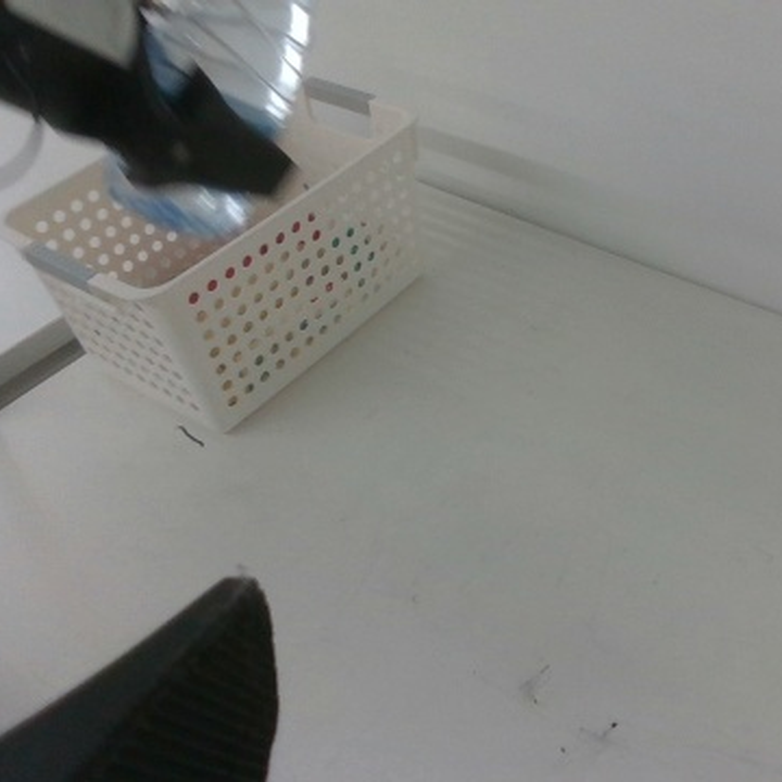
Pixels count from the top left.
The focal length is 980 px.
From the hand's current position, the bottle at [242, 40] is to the left.
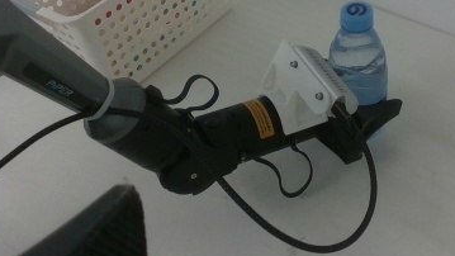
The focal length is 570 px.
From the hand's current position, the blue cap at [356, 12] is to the right.
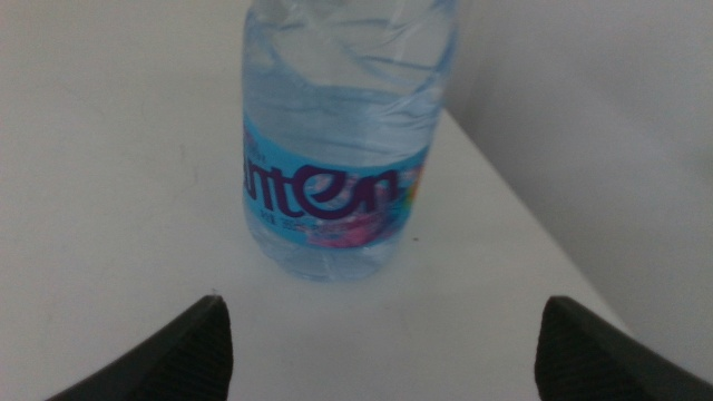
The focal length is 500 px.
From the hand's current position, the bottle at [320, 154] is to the left.
